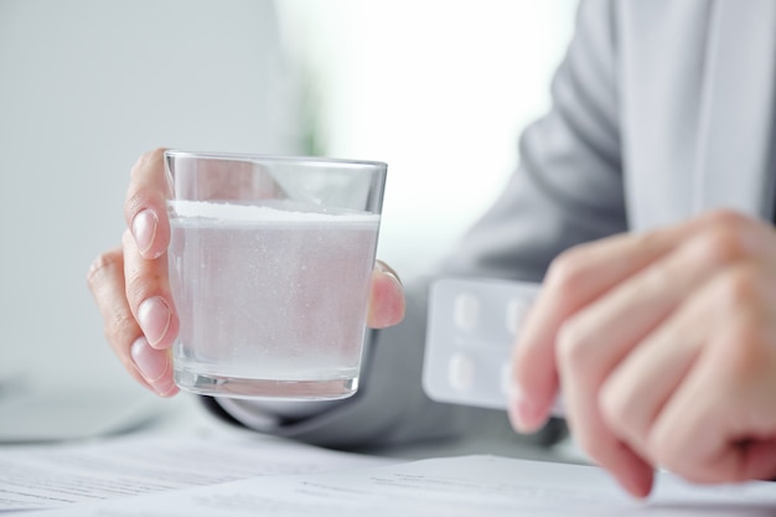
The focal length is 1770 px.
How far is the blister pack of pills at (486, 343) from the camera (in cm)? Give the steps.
Edge pixels: (483, 279), (483, 407)
True size ≈ 4.5 cm
Apparent size = 407 − 279 = 128 px
Distance from the camera = focal length × true size ÷ apparent size = 1770 × 4.5 ÷ 128 = 62.2 cm
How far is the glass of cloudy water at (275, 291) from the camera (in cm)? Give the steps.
Edge pixels: (275, 157), (275, 400)
True size ≈ 8.9 cm
Apparent size = 400 − 157 = 243 px
Distance from the camera = focal length × true size ÷ apparent size = 1770 × 8.9 ÷ 243 = 64.8 cm
